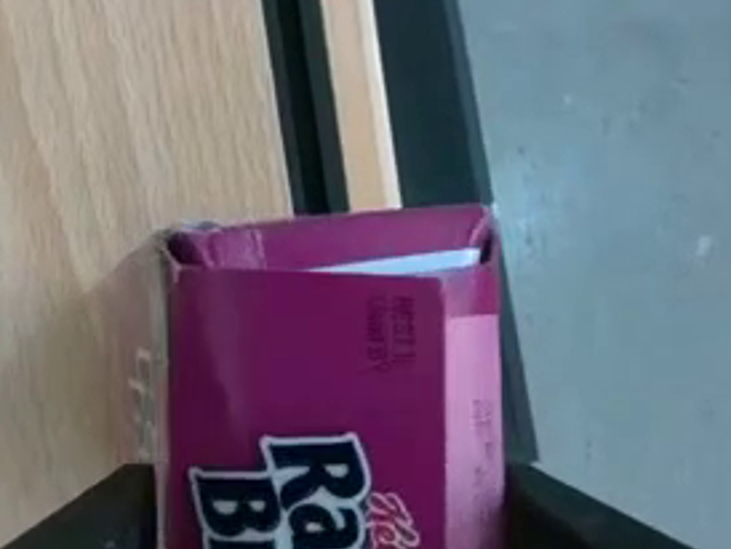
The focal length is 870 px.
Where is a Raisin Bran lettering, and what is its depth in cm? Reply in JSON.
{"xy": [281, 515], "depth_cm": 9.2}
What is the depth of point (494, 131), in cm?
116.6
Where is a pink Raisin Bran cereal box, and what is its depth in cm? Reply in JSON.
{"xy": [305, 345], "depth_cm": 9.1}
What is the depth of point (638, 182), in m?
1.226
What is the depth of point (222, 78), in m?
0.211
